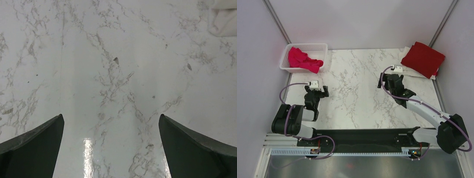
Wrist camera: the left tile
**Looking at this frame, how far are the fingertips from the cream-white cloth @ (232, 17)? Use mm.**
Estimated at 270 millimeters.

